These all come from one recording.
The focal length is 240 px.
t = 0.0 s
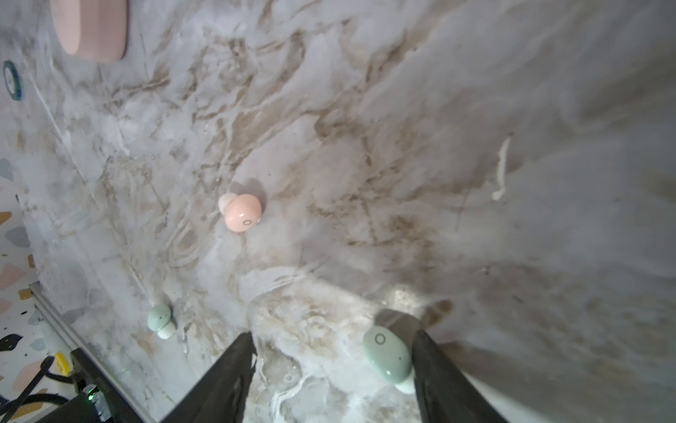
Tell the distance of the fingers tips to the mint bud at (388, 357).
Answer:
25 mm, roughly.
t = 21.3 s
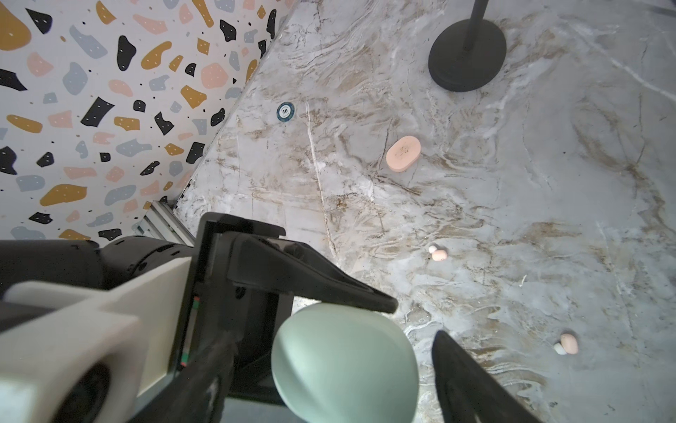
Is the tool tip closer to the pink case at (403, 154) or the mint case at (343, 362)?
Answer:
The mint case, it's closer.
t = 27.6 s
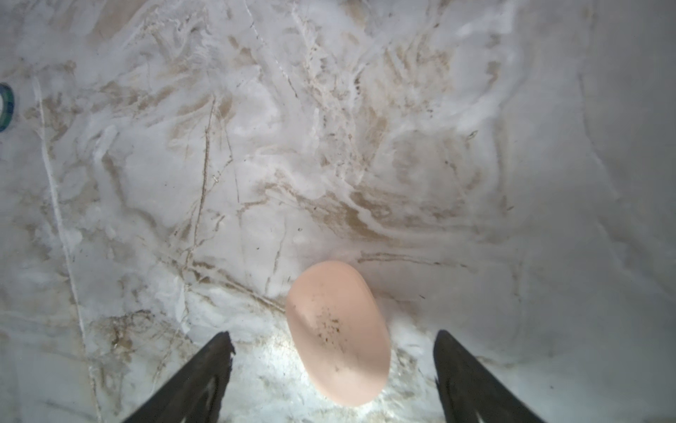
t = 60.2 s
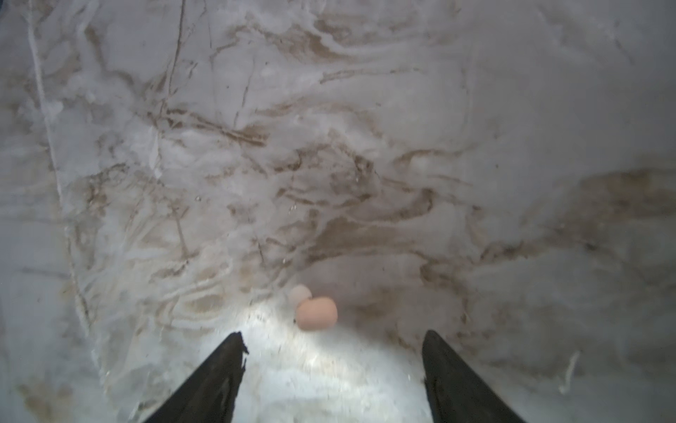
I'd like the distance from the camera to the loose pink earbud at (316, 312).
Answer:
116 mm or so.
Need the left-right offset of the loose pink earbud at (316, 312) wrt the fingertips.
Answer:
7 mm left, approximately.
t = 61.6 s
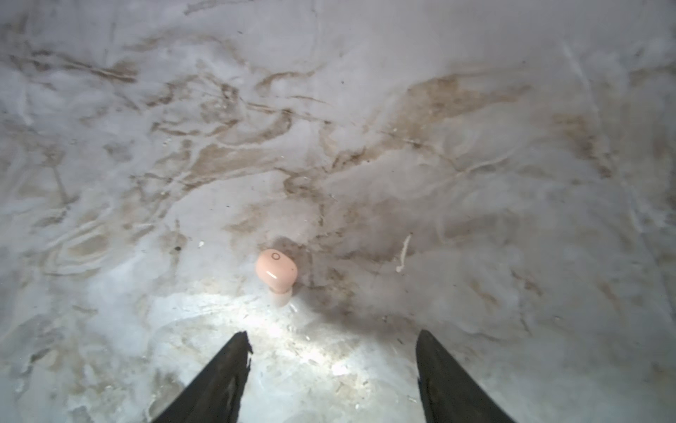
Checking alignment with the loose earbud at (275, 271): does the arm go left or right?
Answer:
That's left.
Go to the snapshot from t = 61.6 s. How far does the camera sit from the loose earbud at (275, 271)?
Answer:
Approximately 123 mm.
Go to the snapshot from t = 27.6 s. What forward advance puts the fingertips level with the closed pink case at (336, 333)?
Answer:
9 mm from the fingertips.
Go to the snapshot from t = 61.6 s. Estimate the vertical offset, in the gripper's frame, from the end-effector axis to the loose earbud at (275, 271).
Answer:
You need 6 mm up.
